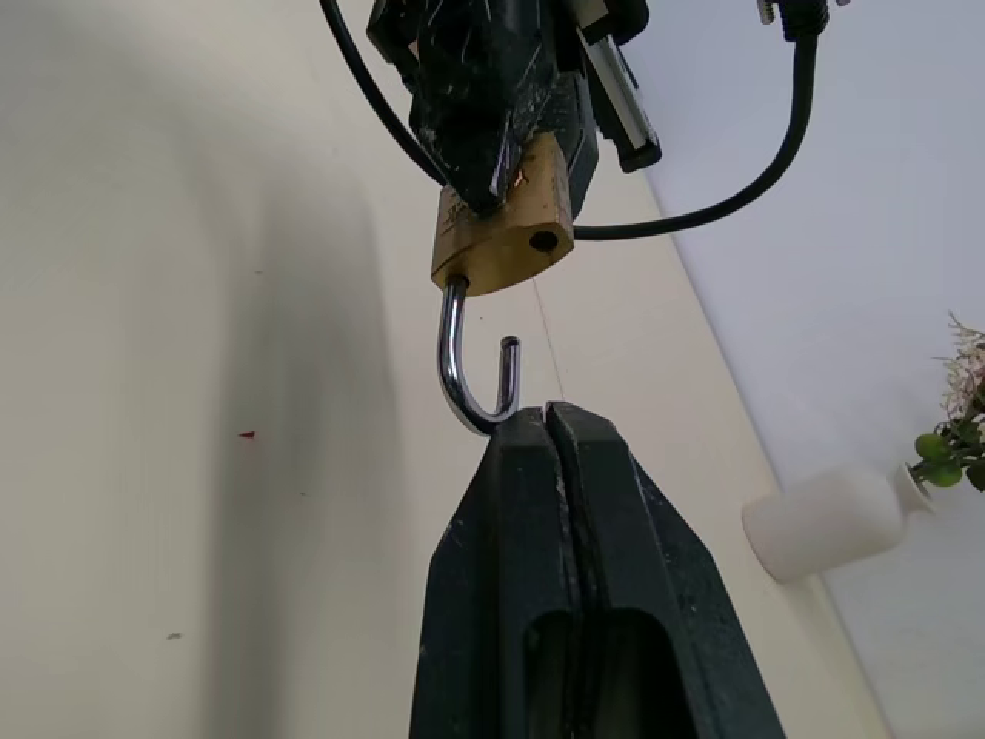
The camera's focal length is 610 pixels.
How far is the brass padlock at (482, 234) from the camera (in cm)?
12.5
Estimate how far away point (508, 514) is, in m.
0.067
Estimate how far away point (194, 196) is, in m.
0.250
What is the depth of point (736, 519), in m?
0.511
